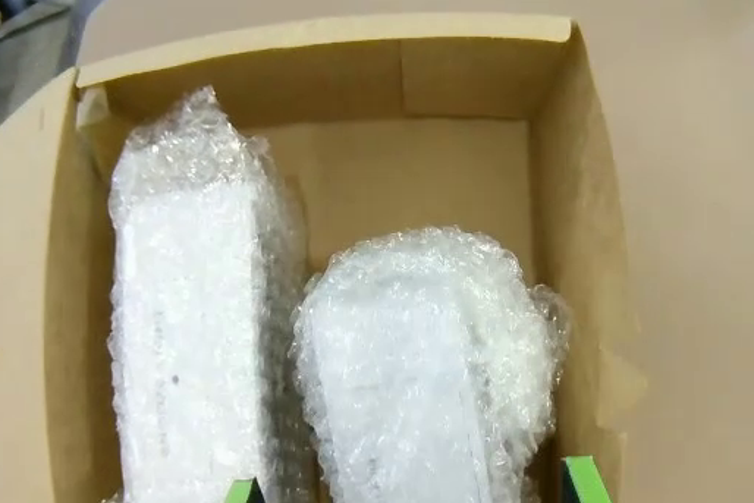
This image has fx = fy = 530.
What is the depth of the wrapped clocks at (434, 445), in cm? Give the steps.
True size ≈ 6.9 cm
Edge pixels: (315, 442), (539, 448)
Apparent size = √((539 - 315)² + (448 - 442)²) = 224 px
Depth = focal length · true size / apparent size = 530 · 6.9 / 224 = 16.3 cm
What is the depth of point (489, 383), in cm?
15.1
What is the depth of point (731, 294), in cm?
23.3
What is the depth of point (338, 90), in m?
0.194
